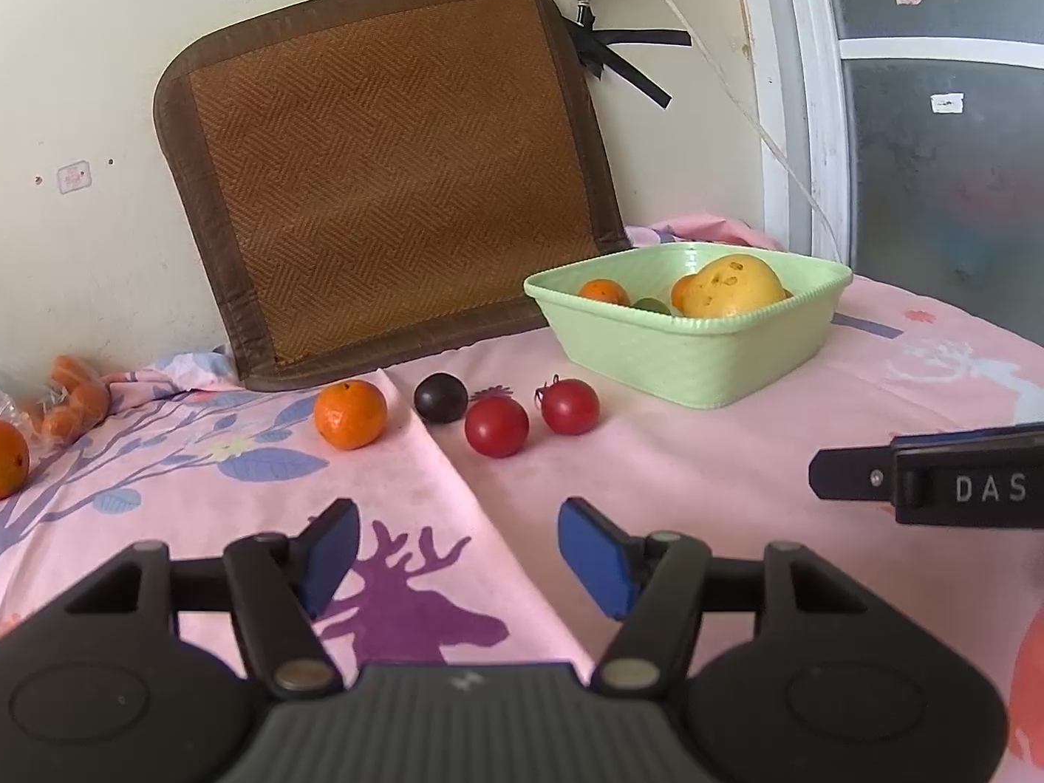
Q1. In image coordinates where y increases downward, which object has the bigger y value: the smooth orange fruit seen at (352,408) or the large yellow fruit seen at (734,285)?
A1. the smooth orange fruit

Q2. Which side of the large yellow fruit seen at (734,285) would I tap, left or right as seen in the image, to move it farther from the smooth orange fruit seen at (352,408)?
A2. left

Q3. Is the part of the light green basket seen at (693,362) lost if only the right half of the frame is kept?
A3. no

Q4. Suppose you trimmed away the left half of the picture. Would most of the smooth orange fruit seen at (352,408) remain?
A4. no

